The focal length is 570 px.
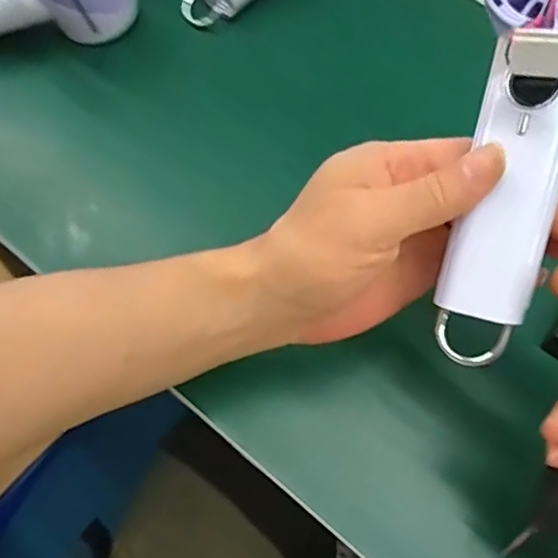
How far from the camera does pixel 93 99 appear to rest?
47.5 centimetres

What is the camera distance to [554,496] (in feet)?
0.829

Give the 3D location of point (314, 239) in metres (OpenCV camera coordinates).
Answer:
(0.016, -0.016, 0.249)

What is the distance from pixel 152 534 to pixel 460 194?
36.8 cm

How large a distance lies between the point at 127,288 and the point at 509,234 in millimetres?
187

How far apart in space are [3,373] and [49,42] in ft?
0.928

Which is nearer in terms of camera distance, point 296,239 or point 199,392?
point 296,239

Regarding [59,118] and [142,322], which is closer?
[142,322]

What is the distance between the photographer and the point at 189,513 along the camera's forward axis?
43.9cm

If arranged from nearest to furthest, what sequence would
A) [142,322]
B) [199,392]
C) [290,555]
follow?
[142,322] < [199,392] < [290,555]

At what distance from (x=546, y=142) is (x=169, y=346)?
0.640 feet

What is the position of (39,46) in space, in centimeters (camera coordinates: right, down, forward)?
(-18.2, -17.6, 46.6)

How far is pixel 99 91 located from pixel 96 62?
0.073ft

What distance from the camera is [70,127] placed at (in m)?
0.469

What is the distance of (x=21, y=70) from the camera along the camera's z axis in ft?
1.518

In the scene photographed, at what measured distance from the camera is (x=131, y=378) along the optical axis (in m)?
0.300

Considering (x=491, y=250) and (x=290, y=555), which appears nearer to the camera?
(x=491, y=250)

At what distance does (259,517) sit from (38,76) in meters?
0.423

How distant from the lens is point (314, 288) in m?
0.254

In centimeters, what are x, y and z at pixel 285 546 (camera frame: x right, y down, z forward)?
(0.7, 25.9, 52.7)

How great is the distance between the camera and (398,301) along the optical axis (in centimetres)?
29.7

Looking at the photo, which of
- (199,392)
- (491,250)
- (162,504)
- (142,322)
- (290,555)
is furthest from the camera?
(290,555)

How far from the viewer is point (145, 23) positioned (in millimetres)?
478
